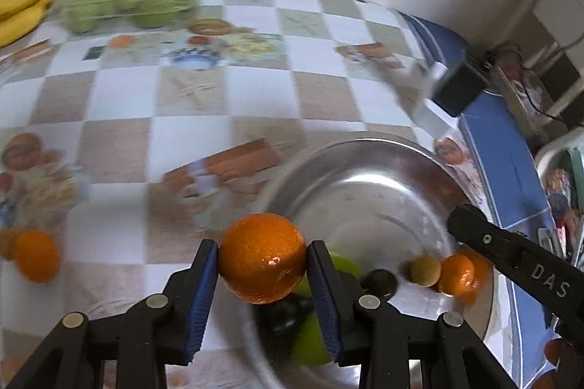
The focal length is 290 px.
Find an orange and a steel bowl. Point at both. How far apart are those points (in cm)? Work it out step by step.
Orange: pixel (263, 250), depth ≈ 10.5 cm
Steel bowl: pixel (380, 198), depth ≈ 23.1 cm
Gap in the image plane ≈ 10.2 cm
Depth gap = 23.1 − 10.5 = 12.6 cm
Straight-line distance = √(gap in the image plane² + depth gap²) = √(10.2² + 12.6²) = 16.2 cm
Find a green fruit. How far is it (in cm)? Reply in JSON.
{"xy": [310, 352], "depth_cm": 14.8}
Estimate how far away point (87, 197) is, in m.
0.191
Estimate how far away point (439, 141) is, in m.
0.280
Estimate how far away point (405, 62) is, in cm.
33.2
